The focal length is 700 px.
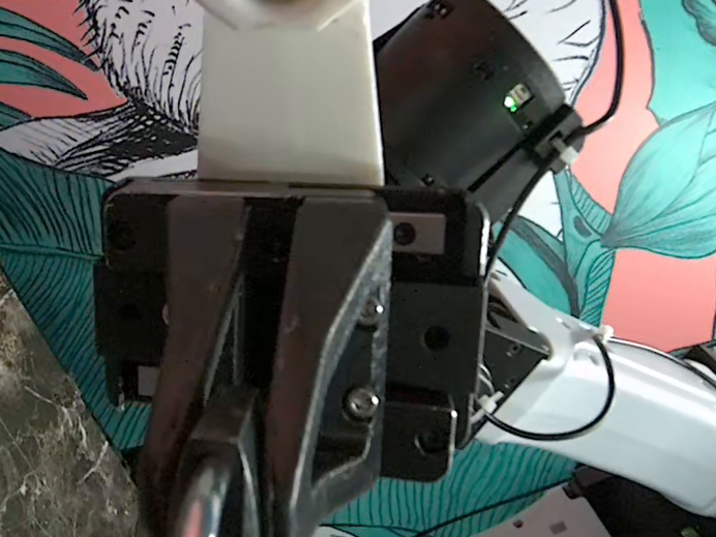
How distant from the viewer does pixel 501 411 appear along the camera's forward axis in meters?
0.327

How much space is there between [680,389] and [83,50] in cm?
54.0

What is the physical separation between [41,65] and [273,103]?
551 millimetres

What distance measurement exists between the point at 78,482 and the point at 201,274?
19.57 inches

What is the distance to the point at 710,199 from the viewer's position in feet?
2.547

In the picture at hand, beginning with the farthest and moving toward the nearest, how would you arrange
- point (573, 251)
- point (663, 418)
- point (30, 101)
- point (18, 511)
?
point (573, 251), point (30, 101), point (18, 511), point (663, 418)

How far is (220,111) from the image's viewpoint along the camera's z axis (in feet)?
0.584

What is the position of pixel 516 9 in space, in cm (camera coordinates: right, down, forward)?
(13.7, -22.6, 68.7)

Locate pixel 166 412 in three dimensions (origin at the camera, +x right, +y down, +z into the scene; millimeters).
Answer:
(-33, 23, 116)

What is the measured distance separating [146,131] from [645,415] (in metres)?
0.481

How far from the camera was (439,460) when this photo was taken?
189 millimetres

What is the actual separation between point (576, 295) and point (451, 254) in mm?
625

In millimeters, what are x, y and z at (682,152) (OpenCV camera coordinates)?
(294, -107, 756)

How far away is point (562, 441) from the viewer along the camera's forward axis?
365 mm

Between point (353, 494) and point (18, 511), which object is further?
point (18, 511)

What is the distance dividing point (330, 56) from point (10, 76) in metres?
0.575

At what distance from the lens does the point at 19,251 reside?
26.38 inches

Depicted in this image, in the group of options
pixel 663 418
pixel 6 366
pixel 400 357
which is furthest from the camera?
pixel 6 366

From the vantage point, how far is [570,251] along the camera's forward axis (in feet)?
2.525

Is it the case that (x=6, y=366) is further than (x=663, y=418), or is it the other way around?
(x=6, y=366)

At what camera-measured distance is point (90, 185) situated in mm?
664

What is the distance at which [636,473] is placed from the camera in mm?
399
